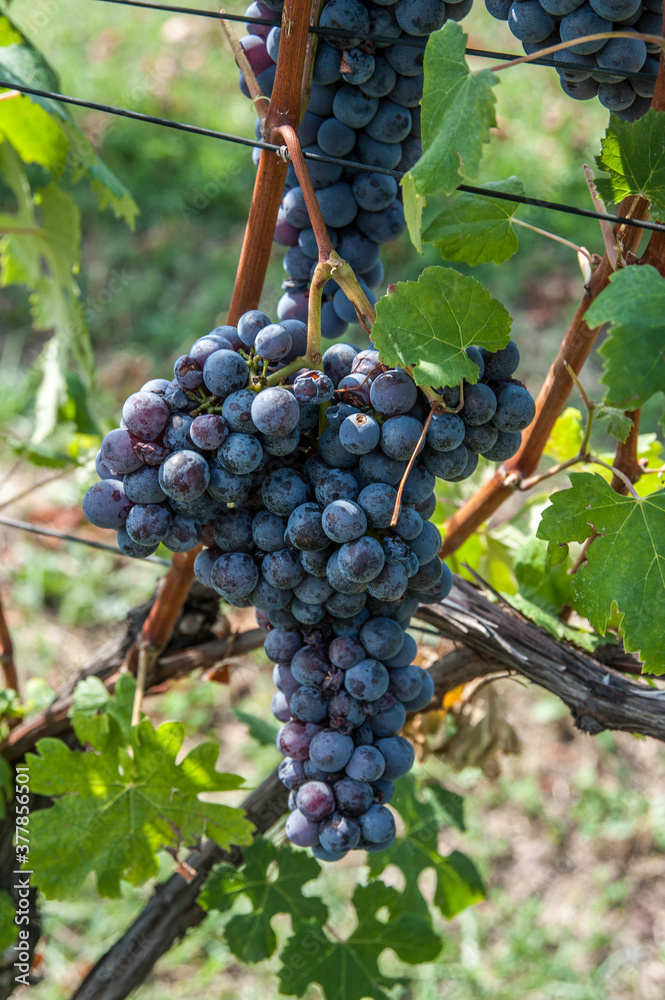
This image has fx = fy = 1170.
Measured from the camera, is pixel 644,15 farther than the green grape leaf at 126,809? nope
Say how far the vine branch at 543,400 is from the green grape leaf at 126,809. 21.3 cm
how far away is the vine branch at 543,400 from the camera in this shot 41.8 cm
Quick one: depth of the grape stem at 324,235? 35.1 cm
